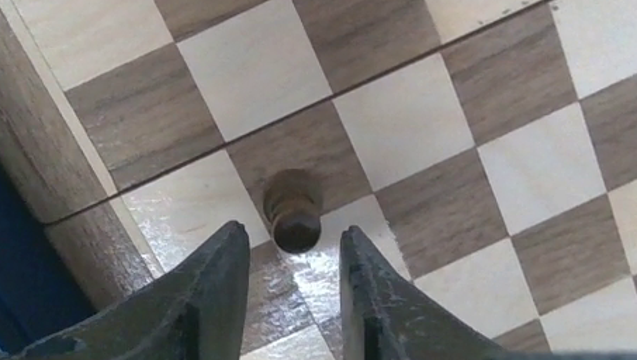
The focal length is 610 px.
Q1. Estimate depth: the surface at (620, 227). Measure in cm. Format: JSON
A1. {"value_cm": 17.8}

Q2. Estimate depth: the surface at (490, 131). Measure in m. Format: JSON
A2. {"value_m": 0.165}

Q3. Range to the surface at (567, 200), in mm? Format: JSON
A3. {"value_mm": 174}

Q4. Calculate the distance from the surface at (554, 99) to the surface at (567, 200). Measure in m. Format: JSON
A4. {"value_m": 0.030}

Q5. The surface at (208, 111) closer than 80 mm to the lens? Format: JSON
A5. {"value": false}

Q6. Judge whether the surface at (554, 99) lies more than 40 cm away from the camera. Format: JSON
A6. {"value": false}

